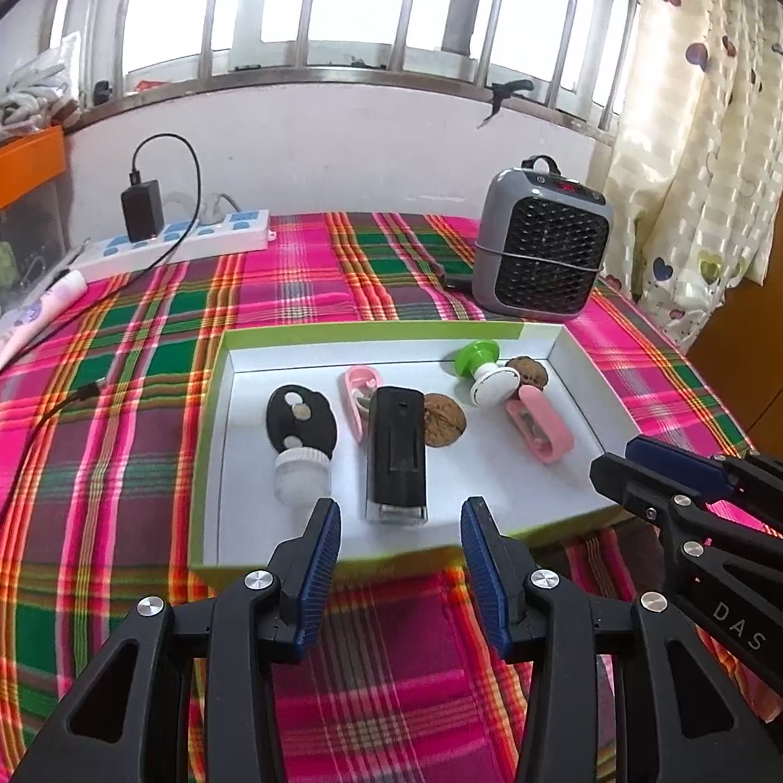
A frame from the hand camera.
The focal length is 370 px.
**Determine the physical width of the small white-capped jar.
A. 13 mm B. 26 mm C. 6 mm**
B

**Camera-wise, the white power strip or the table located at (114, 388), which is closer?
A. the white power strip B. the table**
B

**How much is the distance from the small white-capped jar located at (303, 477) to the table?
A. 332 mm B. 172 mm C. 89 mm D. 46 mm**
B

